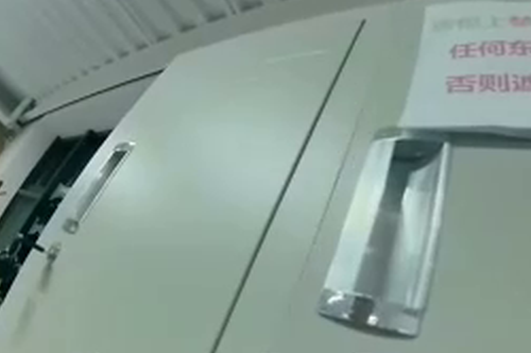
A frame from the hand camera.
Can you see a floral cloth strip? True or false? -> false
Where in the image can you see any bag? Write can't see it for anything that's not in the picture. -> can't see it
